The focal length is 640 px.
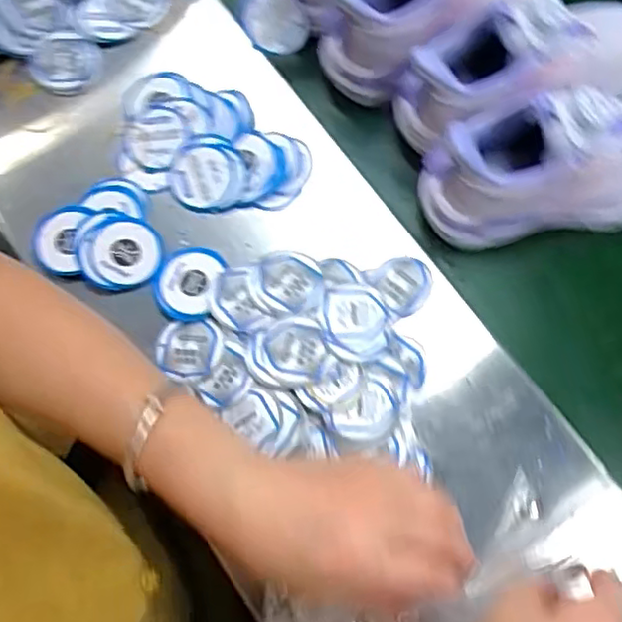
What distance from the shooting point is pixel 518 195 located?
1.412ft

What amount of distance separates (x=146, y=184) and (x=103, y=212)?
3.7 cm

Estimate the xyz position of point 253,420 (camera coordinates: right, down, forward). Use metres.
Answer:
(-0.036, 0.072, 0.416)

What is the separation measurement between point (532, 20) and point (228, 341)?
294 mm

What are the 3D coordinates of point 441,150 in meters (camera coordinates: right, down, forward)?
(0.085, -0.103, 0.408)

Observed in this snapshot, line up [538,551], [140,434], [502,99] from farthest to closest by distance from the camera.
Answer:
1. [502,99]
2. [538,551]
3. [140,434]

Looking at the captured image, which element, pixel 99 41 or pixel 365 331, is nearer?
pixel 365 331

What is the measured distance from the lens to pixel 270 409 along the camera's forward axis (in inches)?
16.36

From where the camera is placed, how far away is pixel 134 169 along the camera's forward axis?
48.4 cm

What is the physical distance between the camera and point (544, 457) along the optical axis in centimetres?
41.6

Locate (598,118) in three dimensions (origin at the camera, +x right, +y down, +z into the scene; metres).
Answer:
(0.188, -0.124, 0.404)

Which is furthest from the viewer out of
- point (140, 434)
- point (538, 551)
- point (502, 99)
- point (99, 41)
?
point (99, 41)

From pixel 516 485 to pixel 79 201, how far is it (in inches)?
14.31

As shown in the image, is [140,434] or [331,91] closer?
[140,434]

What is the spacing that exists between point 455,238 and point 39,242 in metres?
0.298

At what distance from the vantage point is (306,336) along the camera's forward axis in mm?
432

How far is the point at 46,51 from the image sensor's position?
1.655 ft

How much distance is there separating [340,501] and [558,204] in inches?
10.52

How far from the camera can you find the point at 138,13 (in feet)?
1.693

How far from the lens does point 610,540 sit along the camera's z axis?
39.7 centimetres

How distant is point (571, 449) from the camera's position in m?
0.417

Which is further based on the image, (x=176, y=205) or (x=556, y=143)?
(x=176, y=205)

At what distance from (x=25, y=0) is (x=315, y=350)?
1.117 feet
